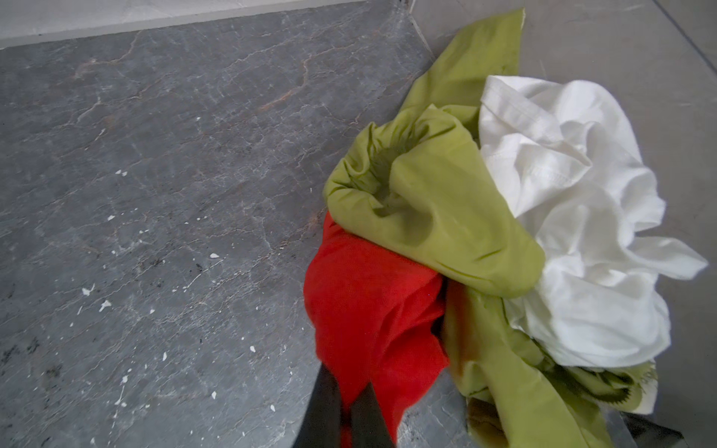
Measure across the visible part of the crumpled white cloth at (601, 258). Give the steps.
True span ≈ 22.8 cm
Edges: (573, 81), (619, 367)
Span in pixels = √((619 − 573)² + (367 − 81)²) = 290 px
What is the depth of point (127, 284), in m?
0.268
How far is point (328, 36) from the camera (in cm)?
40.5
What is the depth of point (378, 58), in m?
0.405
